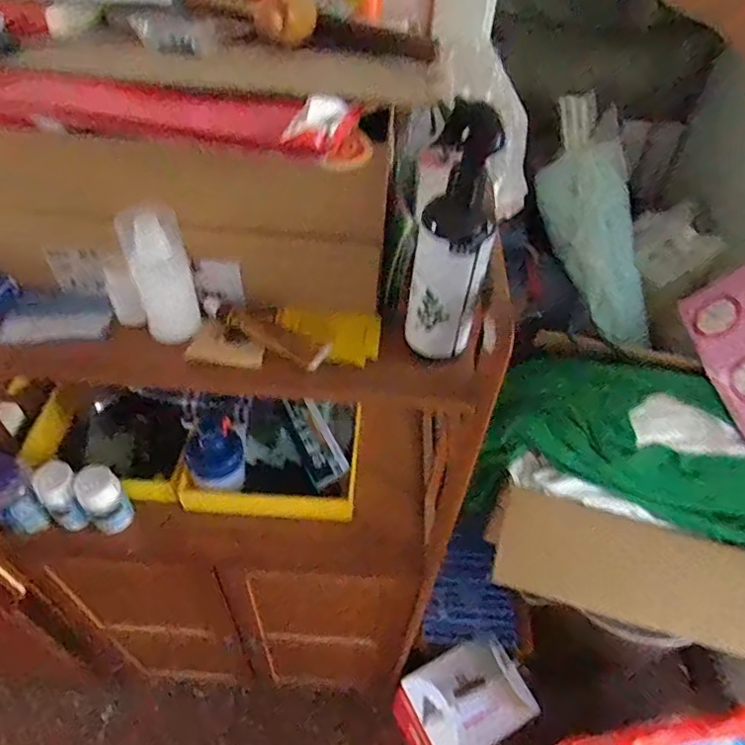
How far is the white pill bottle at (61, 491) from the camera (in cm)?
71.4
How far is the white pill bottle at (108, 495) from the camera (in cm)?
72.2
